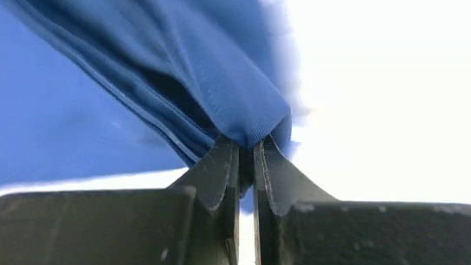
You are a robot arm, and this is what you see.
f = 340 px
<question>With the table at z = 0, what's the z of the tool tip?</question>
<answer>The fingertips are 4.4 inches off the table.</answer>
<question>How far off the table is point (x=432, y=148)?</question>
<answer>Measured up from the table, point (x=432, y=148) is at 0.0 inches.</answer>
